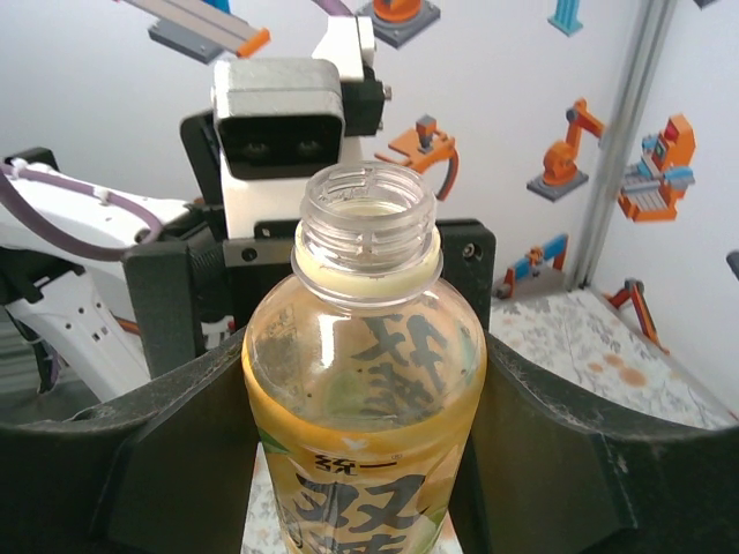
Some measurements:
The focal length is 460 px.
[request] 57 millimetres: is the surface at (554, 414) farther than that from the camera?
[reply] Yes
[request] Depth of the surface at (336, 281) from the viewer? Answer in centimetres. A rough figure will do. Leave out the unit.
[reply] 9
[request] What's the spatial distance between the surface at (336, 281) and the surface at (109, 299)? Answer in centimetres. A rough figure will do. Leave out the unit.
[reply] 80
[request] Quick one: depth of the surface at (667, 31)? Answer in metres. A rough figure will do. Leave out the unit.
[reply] 0.69
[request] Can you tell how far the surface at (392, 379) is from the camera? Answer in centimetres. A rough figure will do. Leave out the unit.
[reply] 10
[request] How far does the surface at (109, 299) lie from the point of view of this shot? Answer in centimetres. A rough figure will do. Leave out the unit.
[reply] 76
